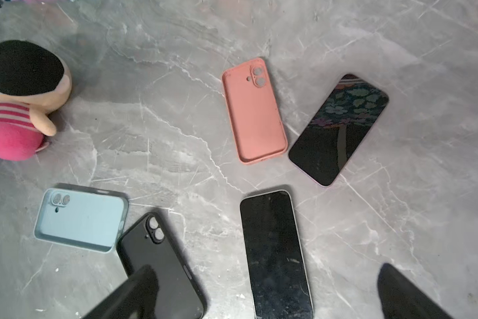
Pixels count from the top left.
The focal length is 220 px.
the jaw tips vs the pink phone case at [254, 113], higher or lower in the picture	lower
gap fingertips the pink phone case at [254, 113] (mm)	264
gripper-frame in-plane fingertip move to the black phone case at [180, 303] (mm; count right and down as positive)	[-107, 215]
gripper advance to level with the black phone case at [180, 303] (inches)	4.5
